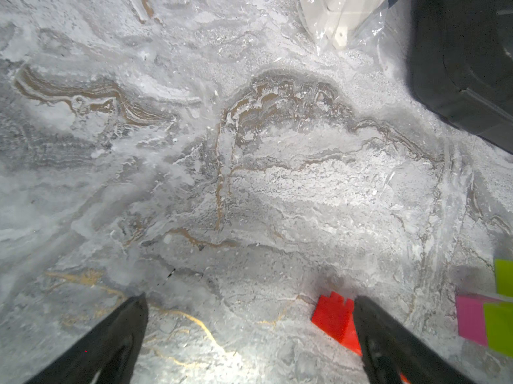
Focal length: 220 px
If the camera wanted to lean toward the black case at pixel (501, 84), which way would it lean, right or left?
right
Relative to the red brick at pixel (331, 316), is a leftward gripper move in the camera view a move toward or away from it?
away from
